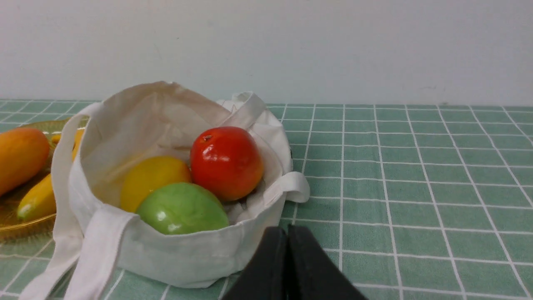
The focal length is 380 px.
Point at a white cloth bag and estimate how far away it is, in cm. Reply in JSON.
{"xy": [147, 123], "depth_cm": 40.5}
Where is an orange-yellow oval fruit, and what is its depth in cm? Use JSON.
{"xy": [25, 146], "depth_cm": 45.3}
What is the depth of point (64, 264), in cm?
34.3
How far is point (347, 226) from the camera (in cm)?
38.0
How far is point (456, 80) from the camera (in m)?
0.59
